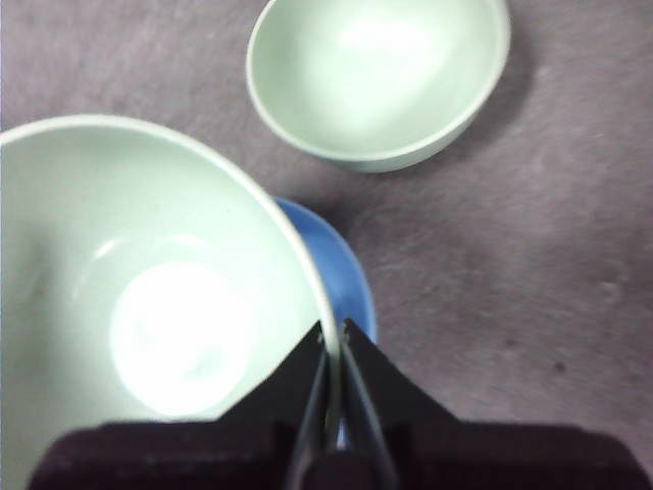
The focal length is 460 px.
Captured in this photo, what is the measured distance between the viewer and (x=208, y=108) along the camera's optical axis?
0.317 m

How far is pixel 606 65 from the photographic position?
0.265 m

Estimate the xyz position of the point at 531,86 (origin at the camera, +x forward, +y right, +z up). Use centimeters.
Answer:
(27.2, 11.5, 9.2)

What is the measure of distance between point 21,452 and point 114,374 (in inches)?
1.41

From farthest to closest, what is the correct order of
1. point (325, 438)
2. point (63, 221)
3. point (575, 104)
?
point (575, 104) > point (63, 221) > point (325, 438)

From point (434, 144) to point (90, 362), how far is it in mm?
167

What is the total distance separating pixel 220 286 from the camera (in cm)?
16.7

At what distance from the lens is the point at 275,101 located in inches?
10.35

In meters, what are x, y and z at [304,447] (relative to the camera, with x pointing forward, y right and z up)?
(0.081, -0.005, -0.036)

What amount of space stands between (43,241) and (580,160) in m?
0.254

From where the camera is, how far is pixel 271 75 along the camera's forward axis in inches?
10.50

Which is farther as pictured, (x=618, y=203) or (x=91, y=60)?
(x=91, y=60)

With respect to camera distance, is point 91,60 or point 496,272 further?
point 91,60

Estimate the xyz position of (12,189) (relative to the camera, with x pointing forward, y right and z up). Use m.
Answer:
(0.137, -0.096, 0.016)

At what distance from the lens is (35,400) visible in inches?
6.12

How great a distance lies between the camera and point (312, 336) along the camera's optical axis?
0.383 ft

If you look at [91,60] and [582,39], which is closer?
[582,39]

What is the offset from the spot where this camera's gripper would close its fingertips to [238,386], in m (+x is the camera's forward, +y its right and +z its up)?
(0.033, -0.035, -0.026)

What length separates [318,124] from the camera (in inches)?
11.09

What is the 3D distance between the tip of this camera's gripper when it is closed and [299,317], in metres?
0.018

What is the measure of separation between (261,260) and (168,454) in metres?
0.104

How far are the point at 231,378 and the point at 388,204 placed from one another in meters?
0.142

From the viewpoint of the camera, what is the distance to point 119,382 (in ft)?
0.557

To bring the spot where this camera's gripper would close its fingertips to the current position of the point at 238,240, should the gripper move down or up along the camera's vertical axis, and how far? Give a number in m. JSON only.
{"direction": "up", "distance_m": 0.027}

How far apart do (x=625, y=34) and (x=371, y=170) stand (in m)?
0.177

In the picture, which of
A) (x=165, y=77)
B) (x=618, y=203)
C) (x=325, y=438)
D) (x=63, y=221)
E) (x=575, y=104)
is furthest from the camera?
(x=165, y=77)

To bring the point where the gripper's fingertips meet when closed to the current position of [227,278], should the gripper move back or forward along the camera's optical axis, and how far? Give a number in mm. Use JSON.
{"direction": "forward", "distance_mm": 32}
